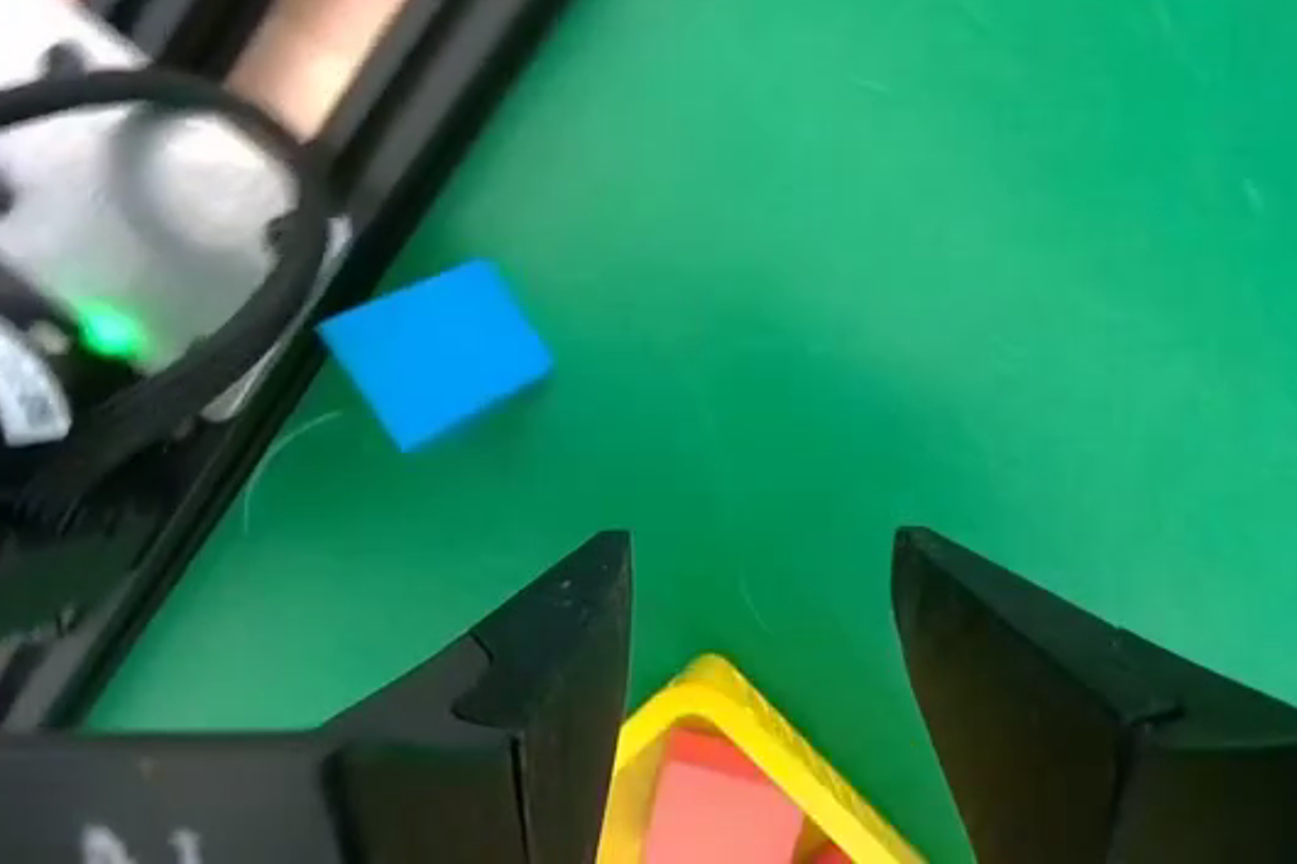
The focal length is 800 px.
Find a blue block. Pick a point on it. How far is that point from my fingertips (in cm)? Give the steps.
Where the fingertips would meet: at (756, 569), depth ≈ 11.0 cm
Blue block: at (439, 348), depth ≈ 15.4 cm
Ahead = object depth − fingertip depth = 15.4 − 11.0 = 4.4 cm
Right of the fingertips ≈ -5.7 cm
Down from the fingertips ≈ -3.5 cm
Total distance = √(ahead² + right² + down²) = √(4.4² + (-5.7)² + (-3.5)²) = 8.0 cm
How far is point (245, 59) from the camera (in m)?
0.148
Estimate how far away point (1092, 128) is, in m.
0.153
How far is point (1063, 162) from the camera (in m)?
0.155
